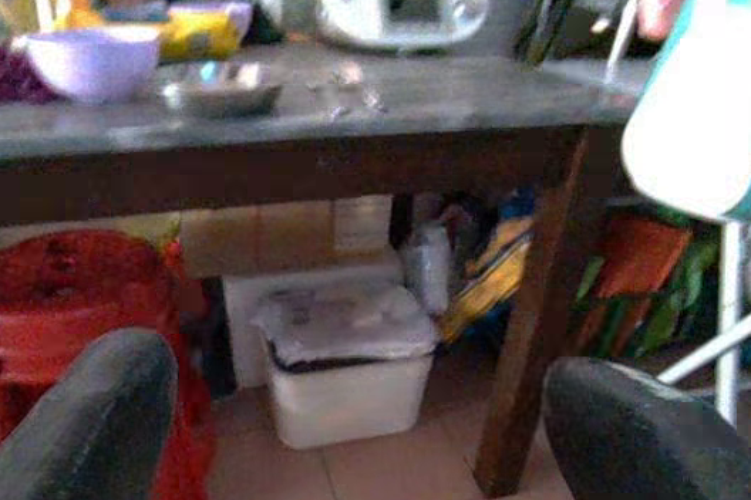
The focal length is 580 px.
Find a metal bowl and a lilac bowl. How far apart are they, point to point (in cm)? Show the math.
Metal bowl: at (209, 88), depth ≈ 55.0 cm
Lilac bowl: at (67, 67), depth ≈ 57.8 cm
Difference in the image plane ≈ 15.4 cm
Depth difference = 57.8 - 55.0 = 2.8 cm
Distance = sqrt(difference in the image plane^2 + depth difference^2) = sqrt(15.4^2 + 2.8^2) = 15.7 cm
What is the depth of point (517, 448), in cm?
97.7
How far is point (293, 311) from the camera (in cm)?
107.4
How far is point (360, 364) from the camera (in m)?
1.061
